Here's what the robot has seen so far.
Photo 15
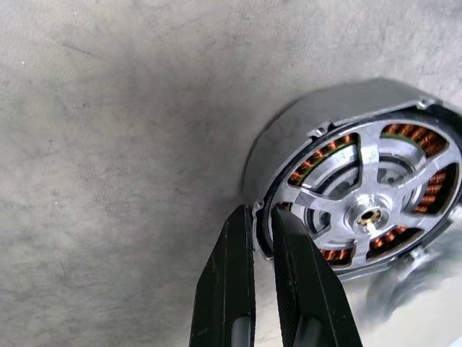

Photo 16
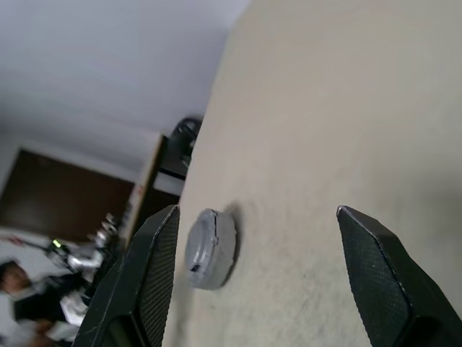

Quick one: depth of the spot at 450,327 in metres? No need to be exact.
About 0.06 m
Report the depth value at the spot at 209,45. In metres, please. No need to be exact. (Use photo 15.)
About 0.09 m
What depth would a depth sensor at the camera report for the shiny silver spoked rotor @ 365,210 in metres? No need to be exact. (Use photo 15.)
About 0.10 m
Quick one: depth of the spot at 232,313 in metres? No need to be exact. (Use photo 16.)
About 0.26 m
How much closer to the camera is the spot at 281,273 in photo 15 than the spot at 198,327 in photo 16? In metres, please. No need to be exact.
0.24 m
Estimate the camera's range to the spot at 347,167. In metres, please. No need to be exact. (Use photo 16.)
About 0.18 m
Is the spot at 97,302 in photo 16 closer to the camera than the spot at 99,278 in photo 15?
Yes
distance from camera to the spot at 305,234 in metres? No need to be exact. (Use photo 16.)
About 0.20 m
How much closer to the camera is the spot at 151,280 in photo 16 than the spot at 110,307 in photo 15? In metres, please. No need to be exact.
0.05 m
